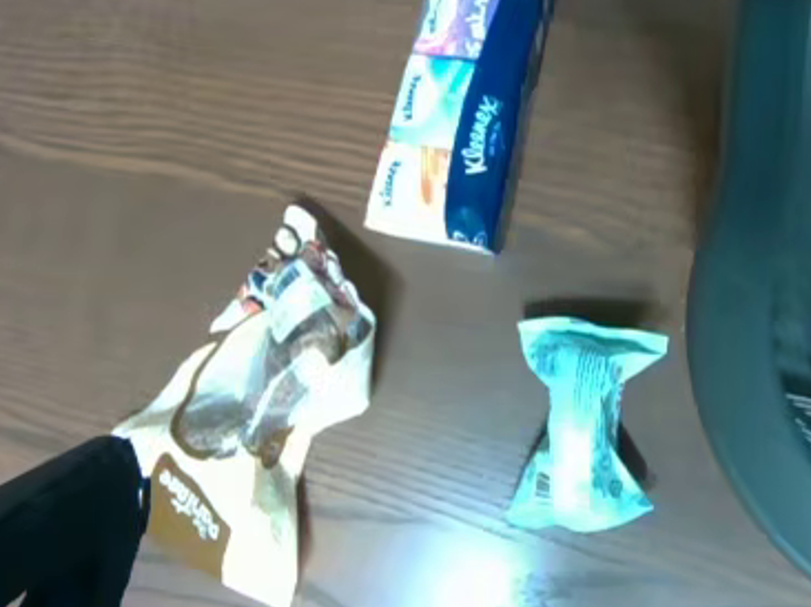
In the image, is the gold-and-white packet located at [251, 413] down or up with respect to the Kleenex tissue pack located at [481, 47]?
Down
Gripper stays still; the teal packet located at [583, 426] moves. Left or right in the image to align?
Left
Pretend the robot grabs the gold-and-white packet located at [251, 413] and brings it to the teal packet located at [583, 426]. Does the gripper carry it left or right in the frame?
Right
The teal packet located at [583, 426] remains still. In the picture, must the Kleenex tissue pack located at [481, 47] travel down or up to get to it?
Down
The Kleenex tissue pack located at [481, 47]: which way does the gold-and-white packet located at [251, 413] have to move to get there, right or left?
Right
